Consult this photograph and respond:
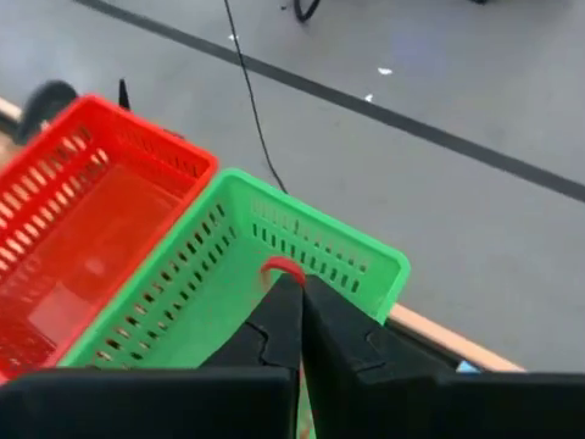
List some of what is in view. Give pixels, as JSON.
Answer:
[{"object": "thin red band", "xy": [282, 271]}]

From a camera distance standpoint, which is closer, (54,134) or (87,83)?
(54,134)

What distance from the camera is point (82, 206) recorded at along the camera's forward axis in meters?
0.271

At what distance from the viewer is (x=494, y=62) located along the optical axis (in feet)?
5.765

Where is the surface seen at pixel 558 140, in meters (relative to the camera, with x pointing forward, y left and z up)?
(1.543, -1.002, 0.297)

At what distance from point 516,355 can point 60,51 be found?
2.254m

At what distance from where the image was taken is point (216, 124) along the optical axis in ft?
5.235

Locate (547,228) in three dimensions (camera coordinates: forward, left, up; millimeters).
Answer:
(1361, -849, -31)

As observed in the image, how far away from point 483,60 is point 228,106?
3.702ft

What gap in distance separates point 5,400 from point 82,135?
0.856 ft

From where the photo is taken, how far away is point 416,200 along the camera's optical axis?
141.6 cm

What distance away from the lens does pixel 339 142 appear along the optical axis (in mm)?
1544

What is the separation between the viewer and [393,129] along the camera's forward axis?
157.3 centimetres

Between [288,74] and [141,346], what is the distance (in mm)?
1676

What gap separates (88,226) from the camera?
0.265 metres

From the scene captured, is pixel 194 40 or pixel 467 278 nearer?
pixel 467 278

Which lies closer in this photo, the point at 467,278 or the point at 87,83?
the point at 467,278

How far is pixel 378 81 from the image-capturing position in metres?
1.708
